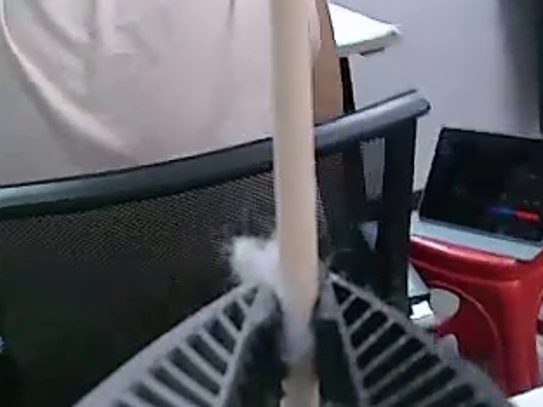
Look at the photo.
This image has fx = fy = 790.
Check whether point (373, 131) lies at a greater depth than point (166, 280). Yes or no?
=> No.
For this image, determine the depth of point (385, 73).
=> About 96.0 inches.
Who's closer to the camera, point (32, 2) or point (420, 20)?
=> Point (32, 2).
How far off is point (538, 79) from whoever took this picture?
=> About 100.2 inches.
